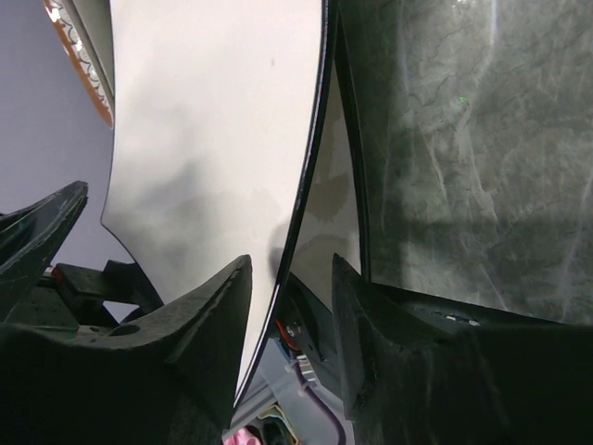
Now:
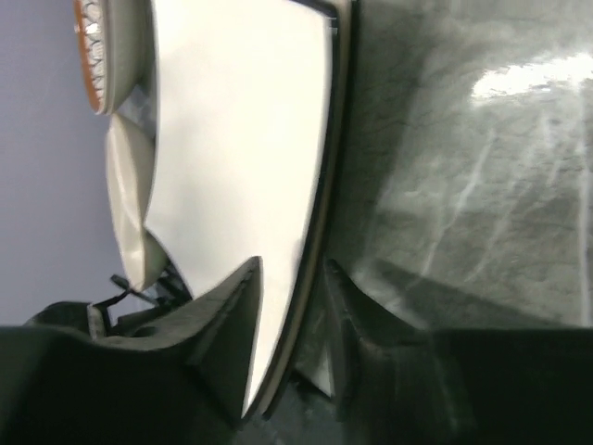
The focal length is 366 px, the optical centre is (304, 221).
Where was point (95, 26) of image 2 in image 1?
[81, 48]
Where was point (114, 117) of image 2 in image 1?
hidden
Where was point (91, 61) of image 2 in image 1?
[93, 84]
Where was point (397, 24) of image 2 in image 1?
out of view
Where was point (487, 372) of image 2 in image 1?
on the gripper
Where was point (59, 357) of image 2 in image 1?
on the gripper
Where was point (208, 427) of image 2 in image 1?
on the gripper
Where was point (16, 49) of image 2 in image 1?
[33, 104]
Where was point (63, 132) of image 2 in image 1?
[99, 164]
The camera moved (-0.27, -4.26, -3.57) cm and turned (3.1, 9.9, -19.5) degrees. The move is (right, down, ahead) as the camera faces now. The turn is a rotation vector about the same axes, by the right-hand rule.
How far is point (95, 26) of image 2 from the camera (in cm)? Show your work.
Same point in image 1: (81, 48)
Lens distortion: small
Corrected for the turn = (81, 48) rotated by (-3.1, -9.9, 19.5) degrees = (71, -27)
Parallax in y = -27 - 26 = -53 px
Pixels from centre = -27 - 221 = -248 px
Depth = (focal length * move down - pixels from centre * move ahead) / parallax = (366 * (-4.26) - (-248) * (-3.57)) / (-53) = (-1559.16 - 885.36) / (-53) = -2444.52 / (-53) = 46.1 cm
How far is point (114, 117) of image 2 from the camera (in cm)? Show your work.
Same point in image 1: hidden, so can't triangulate
Depth: about 40.6 cm
